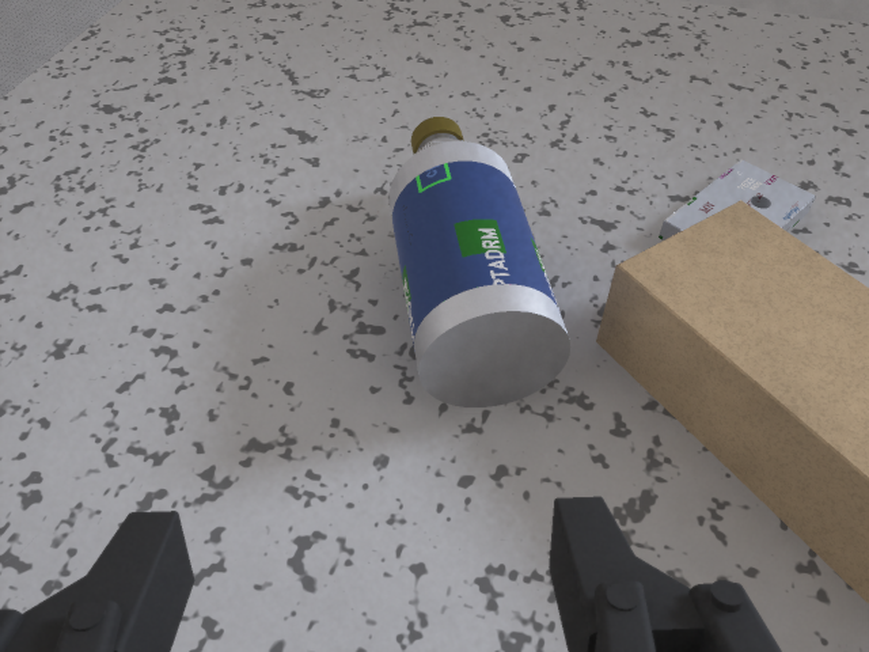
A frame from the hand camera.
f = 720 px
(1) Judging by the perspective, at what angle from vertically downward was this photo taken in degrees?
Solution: 41
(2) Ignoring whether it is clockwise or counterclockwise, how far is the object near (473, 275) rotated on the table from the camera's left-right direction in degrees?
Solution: 81
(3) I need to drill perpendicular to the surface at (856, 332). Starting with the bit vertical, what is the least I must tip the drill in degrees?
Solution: 0
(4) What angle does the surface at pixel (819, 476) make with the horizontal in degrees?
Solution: 90
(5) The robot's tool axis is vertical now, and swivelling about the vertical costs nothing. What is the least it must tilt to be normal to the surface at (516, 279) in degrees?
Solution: 20
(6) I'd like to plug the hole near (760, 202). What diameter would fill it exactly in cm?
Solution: 1
